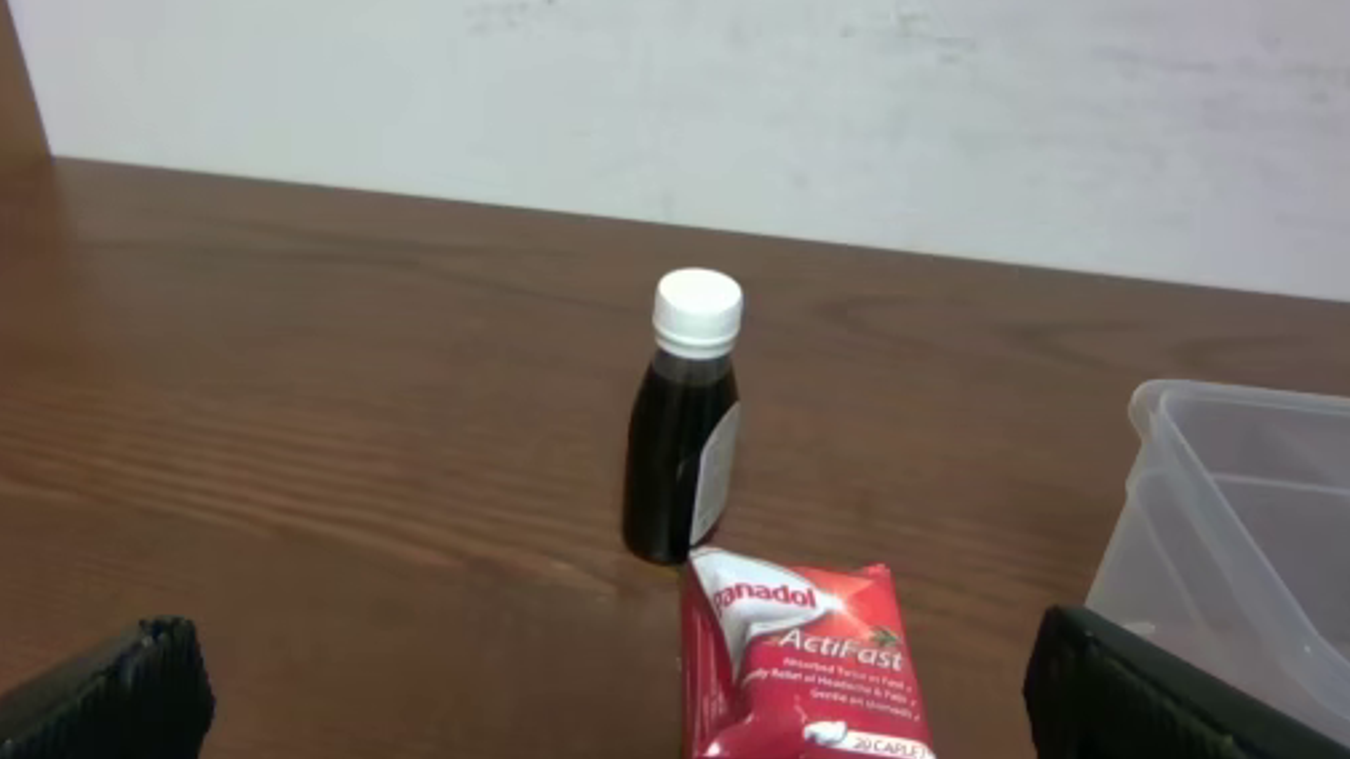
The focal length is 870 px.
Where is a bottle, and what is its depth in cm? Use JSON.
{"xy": [683, 428], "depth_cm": 31.1}
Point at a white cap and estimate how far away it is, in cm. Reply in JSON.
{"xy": [701, 303], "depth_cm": 29.3}
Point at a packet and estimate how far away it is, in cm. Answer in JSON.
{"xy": [808, 733], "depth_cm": 23.7}
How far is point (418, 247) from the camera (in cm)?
57.6
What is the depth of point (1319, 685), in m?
0.193
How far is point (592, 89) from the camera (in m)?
0.587
